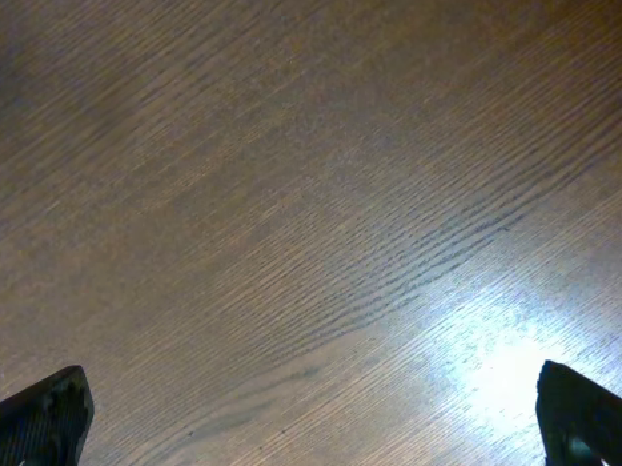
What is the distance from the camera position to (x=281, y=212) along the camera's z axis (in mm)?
250

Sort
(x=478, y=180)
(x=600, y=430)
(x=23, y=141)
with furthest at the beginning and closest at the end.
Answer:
(x=478, y=180), (x=23, y=141), (x=600, y=430)

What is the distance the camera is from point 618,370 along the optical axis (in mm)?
291

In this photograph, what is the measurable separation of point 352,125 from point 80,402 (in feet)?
0.657

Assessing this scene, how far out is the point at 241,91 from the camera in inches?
9.40

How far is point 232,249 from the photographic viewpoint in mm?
249

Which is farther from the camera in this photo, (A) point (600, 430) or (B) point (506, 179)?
(B) point (506, 179)

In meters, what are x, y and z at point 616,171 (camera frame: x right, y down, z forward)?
(0.190, -0.039, 0.273)

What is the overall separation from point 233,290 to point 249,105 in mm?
106

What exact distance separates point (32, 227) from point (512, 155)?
280mm

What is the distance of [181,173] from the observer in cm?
24.0

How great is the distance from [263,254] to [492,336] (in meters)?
0.154

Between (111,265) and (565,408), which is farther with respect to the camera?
(111,265)

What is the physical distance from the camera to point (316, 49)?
9.49 inches

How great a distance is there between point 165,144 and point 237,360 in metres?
0.132

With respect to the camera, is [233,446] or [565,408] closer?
[565,408]

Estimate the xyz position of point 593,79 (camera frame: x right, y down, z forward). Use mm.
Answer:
(170, -93, 263)

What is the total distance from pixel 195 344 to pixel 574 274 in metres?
0.241

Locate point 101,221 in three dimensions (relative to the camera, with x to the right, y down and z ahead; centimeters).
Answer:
(-11.7, -0.6, 23.7)

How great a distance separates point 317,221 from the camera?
25.3 centimetres

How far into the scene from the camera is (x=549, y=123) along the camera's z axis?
26.3 centimetres

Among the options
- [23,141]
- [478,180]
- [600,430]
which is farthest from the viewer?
[478,180]

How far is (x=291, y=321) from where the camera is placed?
25.9cm
